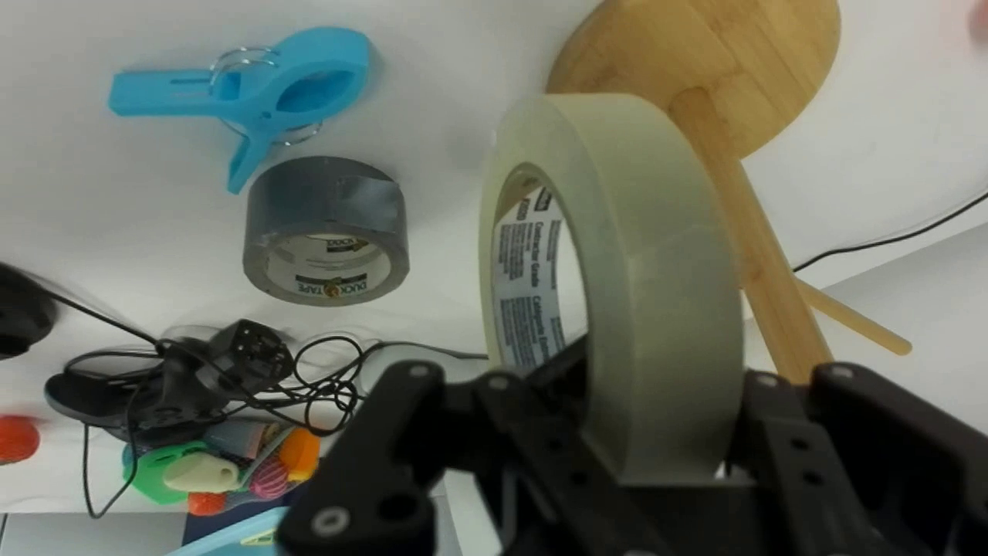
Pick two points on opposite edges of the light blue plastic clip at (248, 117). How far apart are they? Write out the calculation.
True size ≈ 6.1 cm
Edge pixels: (233, 50), (259, 163)
Size in the image = √((259 − 233)² + (163 − 50)²) = 116 px
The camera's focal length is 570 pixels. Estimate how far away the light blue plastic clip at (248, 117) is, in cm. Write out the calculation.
Depth = focal length × true size ÷ size in the image = 570 × 6.1 ÷ 116 = 30.0 cm
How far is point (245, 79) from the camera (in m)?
0.279
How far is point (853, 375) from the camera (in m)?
0.124
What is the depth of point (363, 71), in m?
0.276
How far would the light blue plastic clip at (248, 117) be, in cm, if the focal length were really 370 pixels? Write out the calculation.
Depth = focal length × true size ÷ size in the image = 370 × 6.1 ÷ 116 = 19.5 cm
